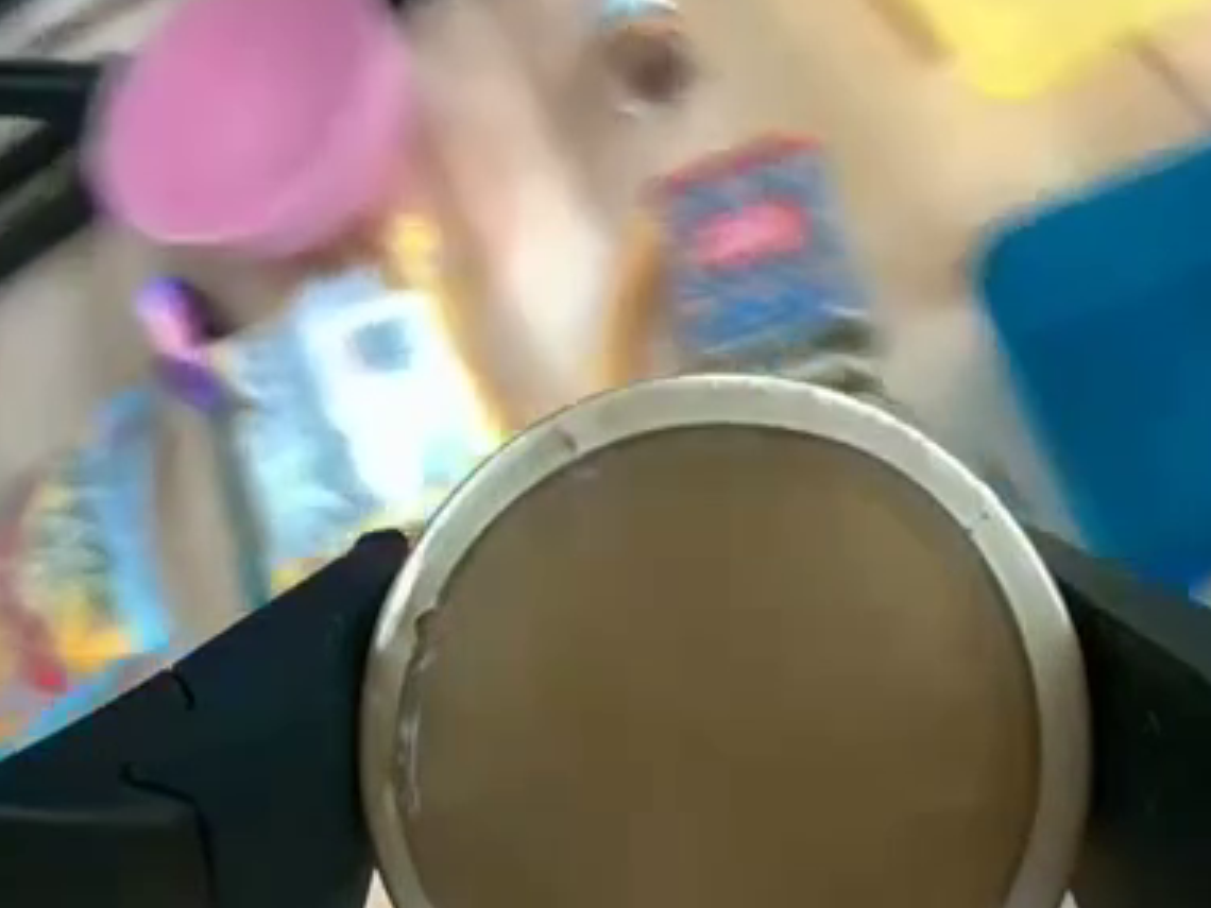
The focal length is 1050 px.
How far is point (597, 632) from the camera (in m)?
0.08
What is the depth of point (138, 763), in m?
0.06
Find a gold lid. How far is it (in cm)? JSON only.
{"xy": [725, 737], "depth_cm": 8.2}
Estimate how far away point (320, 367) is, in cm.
42.8
